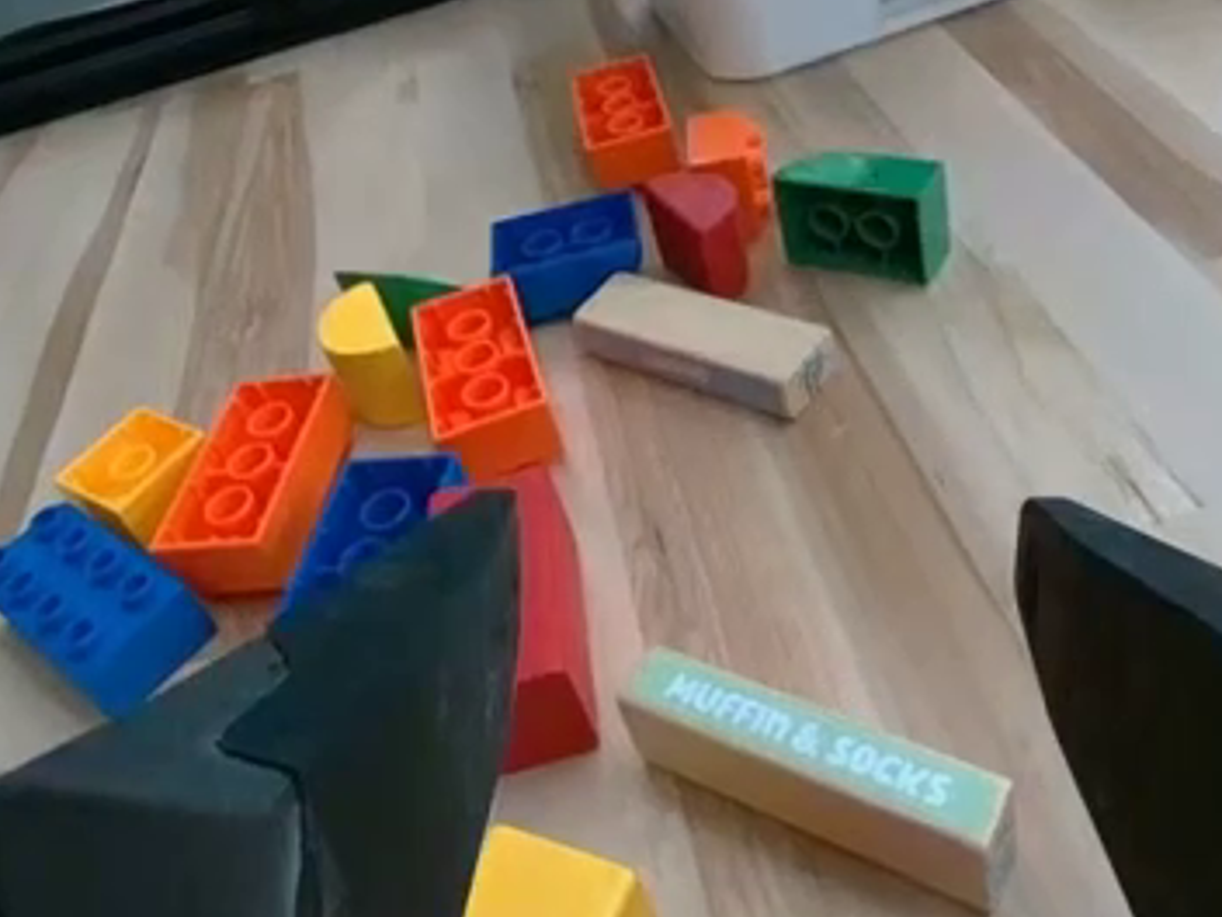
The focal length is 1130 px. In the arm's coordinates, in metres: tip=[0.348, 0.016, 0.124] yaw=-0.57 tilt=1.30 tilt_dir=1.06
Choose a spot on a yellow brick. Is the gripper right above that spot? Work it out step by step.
Yellow brick: at (560, 911)
Where the gripper would land: below the picture
Offset right in the picture ≈ -0.051 m
Offset up in the picture ≈ 0.017 m
Picture right, in the arm's axes = (cos(yaw), sin(yaw)) = (cos(-0.57), sin(-0.57)) = (0.842, -0.540)
Picture up, in the arm's axes = (-sin(yaw), cos(yaw)) = (0.540, 0.842)
Move = offset right · picture right + offset up · picture up = -0.051 · (0.842, -0.540) + 0.017 · (0.540, 0.842) = (-0.034, 0.042) m
Goal = tip + move = (0.348, 0.016) + (-0.034, 0.042) = (0.314, 0.058) m
Distance to move = √((-0.034)² + 0.042²) = 0.054 m
Lined up (within 0.02 m)? 0.054 ≥ 0.02, so no
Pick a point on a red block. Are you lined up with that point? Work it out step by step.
Red block: at (553, 703)
Where the gripper would land: below the picture
Offset right in the picture ≈ -0.060 m
Offset up in the picture ≈ 0.065 m
Picture right, in the arm's axes = (cos(yaw), sin(yaw)) = (cos(-0.57), sin(-0.57)) = (0.842, -0.540)
Picture up, in the arm's axes = (-sin(yaw), cos(yaw)) = (0.540, 0.842)
Move = offset right · picture right + offset up · picture up = -0.060 · (0.842, -0.540) + 0.065 · (0.540, 0.842) = (-0.015, 0.087) m
Goal = tip + move = (0.348, 0.016) + (-0.015, 0.087) = (0.333, 0.103) m
Distance to move = √((-0.015)² + 0.087²) = 0.088 m
Lined up (within 0.02 m)? 0.088 ≥ 0.02, so no
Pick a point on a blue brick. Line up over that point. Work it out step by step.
Blue brick: at (88, 599)
Where the gripper would land: below the picture
Offset right in the picture ≈ -0.184 m
Offset up in the picture ≈ 0.113 m
Picture right, in the arm's axes = (cos(yaw), sin(yaw)) = (cos(-0.57), sin(-0.57)) = (0.842, -0.540)
Picture up, in the arm's axes = (-sin(yaw), cos(yaw)) = (0.540, 0.842)
Move = offset right · picture right + offset up · picture up = -0.184 · (0.842, -0.540) + 0.113 · (0.540, 0.842) = (-0.094, 0.195) m
Goal = tip + move = (0.348, 0.016) + (-0.094, 0.195) = (0.254, 0.211) m
Distance to move = √((-0.094)² + 0.195²) = 0.216 m
Lined up to begin with (within 0.02 m)? 0.216 ≥ 0.02, so no
